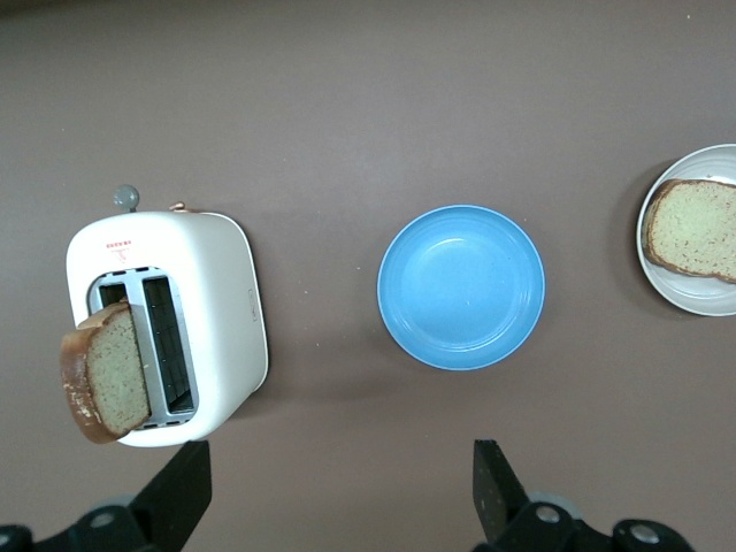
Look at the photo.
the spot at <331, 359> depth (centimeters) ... 56.9
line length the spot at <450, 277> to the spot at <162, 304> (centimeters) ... 32.2
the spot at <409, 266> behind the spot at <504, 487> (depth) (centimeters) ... 42.8
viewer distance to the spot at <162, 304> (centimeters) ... 43.4
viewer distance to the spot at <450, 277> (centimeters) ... 54.7
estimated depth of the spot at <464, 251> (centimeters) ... 54.2
